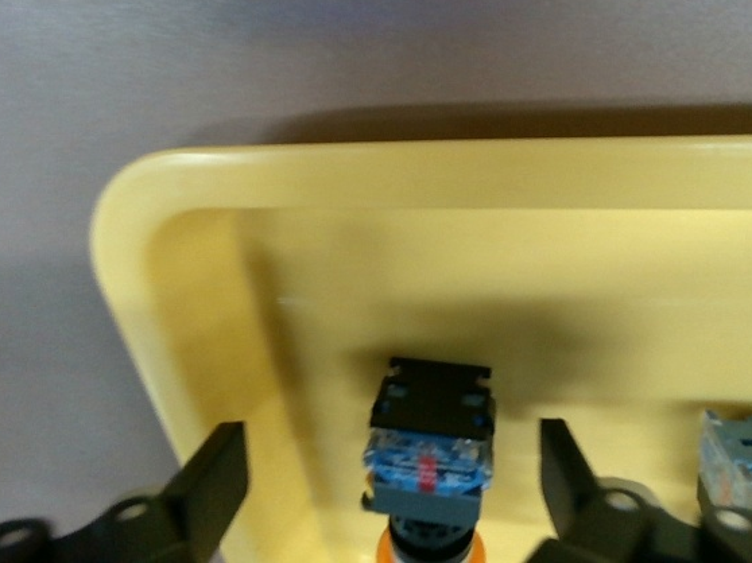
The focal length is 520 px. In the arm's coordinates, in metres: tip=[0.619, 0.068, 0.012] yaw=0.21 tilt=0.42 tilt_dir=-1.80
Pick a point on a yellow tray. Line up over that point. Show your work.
Yellow tray: pixel (638, 283)
Going straight down, the gripper lands at: (393, 431)
Offset right in the image ≈ 0.067 m
Offset up in the image ≈ 0.053 m
Image right, in the arm's axes = (cos(yaw), sin(yaw)) = (cos(0.21), sin(0.21)) = (0.978, 0.208)
Image up, in the arm's axes = (-sin(yaw), cos(yaw)) = (-0.208, 0.978)
Move = offset right × image right + offset up × image up = 0.067 × (0.978, 0.208) + 0.053 × (-0.208, 0.978) = (0.055, 0.066) m
Goal = tip + move = (0.619, 0.068) + (0.055, 0.066) = (0.674, 0.134) m
Length of the move = √(0.055² + 0.066²) = 0.086 m
Lined up to begin with (within 0.02 m)? 0.086 ≥ 0.02, so no
